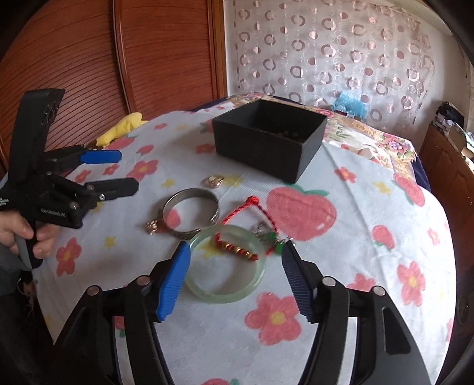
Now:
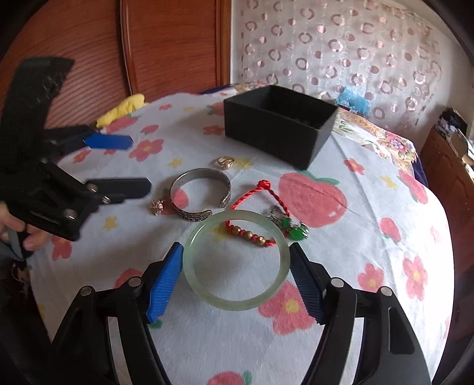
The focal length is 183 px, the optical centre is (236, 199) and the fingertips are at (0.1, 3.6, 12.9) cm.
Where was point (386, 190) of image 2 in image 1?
[379, 196]
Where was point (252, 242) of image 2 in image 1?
[239, 257]
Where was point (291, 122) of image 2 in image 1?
[276, 138]
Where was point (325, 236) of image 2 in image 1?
[313, 248]
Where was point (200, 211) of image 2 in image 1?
[191, 230]
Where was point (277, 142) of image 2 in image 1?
[265, 158]
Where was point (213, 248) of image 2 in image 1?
[202, 264]
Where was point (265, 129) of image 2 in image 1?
[252, 146]
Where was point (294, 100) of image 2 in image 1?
[283, 113]
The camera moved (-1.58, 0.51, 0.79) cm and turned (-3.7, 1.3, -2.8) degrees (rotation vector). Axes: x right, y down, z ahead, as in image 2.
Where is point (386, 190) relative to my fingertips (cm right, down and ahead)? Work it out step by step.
In image 1: (379, 196)
Lens distortion: too large to triangulate
Depth ≈ 18.5 cm
Right of the camera ≈ 20.3 cm
Down from the camera ≈ -1.2 cm
Offset = (right, down, depth) - fingertips = (20.3, -1.2, 18.5) - (0.1, 3.6, 12.9) = (20.2, -4.8, 5.6) cm
Would the fingertips close on that exact spot? no
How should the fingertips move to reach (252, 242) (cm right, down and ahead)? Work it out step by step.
In image 1: (239, 257)
Lens distortion: small
Without the rotation = (239, 257) rotated by (3.7, -1.3, 2.8) degrees = (232, 244)
Disparity in x = 232 - 252 = -20 px
Pixels from centre = 232 - 236 = -4 px
Depth = (focal length * move right - pixels from centre * move ahead) / disparity = (183 * (-1.58) - (-4) * 0.79) / (-20) = (-289.14 - (-3.16)) / (-20) = -285.98 / (-20) = 14.3 cm
Right of the camera = (x - centre x) * depth / focal length = (252 - 236) * 14.3 / 183 = 1.3 cm
Down from the camera = (y - centre y) * depth / focal length = (242 - 199) * 14.3 / 183 = 3.4 cm
Offset = (right, down, depth) - fingertips = (1.3, 3.4, 14.3) - (0.1, 3.6, 12.9) = (1.2, -0.2, 1.4) cm
Would the fingertips close on that exact spot? maybe
